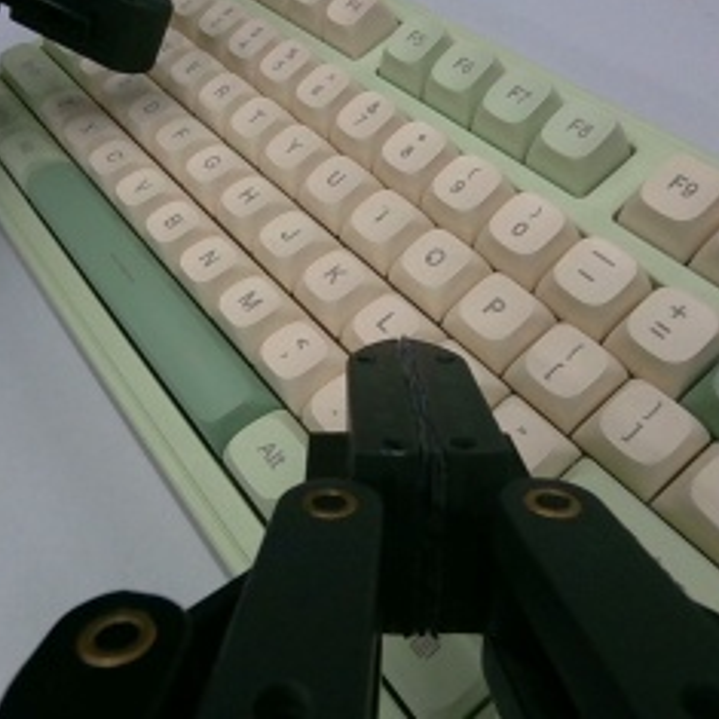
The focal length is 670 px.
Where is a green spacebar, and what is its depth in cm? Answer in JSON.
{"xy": [221, 396], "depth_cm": 14.8}
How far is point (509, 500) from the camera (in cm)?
6.4
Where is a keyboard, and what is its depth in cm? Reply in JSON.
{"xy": [331, 191], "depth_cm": 17.0}
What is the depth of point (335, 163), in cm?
17.4
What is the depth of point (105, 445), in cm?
18.0
